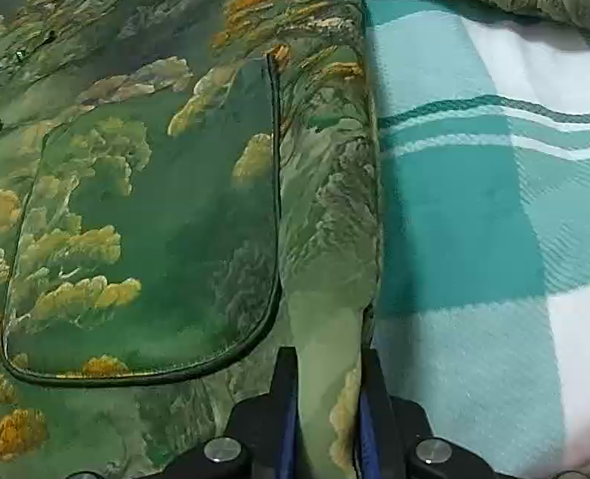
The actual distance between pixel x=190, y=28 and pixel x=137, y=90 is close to 0.054 m.
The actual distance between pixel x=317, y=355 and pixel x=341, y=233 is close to 0.044 m.
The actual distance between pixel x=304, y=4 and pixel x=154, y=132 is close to 0.105 m.
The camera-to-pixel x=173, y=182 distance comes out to 0.181 m.
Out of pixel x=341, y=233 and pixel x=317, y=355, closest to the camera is pixel x=317, y=355.
